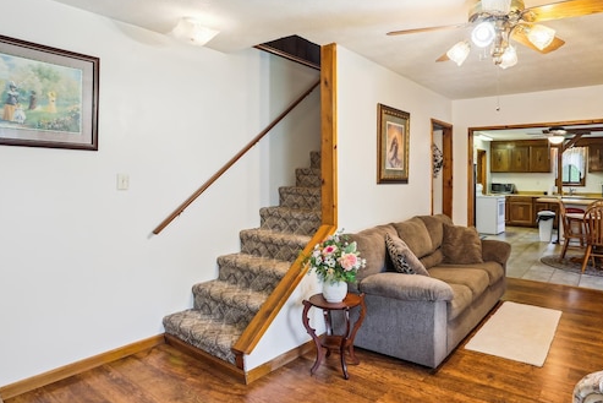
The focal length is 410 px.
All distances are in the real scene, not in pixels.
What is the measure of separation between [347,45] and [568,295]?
3.54m

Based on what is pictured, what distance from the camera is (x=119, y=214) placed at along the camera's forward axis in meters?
2.92

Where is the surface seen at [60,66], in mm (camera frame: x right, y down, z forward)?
(-1472, -826, 2629)

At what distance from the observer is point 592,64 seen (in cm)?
353

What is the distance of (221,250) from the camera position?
361 centimetres

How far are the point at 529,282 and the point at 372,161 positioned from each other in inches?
111

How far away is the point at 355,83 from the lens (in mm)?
3393

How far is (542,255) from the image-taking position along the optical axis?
6.35 meters

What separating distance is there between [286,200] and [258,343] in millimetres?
1716

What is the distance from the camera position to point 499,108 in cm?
495

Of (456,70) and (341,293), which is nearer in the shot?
(341,293)

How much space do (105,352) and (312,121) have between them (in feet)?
9.72

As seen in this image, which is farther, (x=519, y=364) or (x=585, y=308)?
(x=585, y=308)

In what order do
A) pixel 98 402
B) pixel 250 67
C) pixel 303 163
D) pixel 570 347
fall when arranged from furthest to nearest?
1. pixel 303 163
2. pixel 250 67
3. pixel 570 347
4. pixel 98 402

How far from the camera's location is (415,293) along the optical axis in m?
2.66

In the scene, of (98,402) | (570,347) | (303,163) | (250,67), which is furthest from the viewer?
(303,163)

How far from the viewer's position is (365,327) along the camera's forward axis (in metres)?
2.95

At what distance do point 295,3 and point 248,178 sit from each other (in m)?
1.75

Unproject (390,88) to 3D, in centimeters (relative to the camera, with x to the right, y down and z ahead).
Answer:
(86, -108, 389)

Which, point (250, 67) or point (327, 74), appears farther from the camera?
point (250, 67)

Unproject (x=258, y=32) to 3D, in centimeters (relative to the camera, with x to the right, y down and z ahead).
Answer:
(-30, -121, 297)

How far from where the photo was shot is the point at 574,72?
3823mm

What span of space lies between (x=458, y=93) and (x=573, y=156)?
6482 millimetres
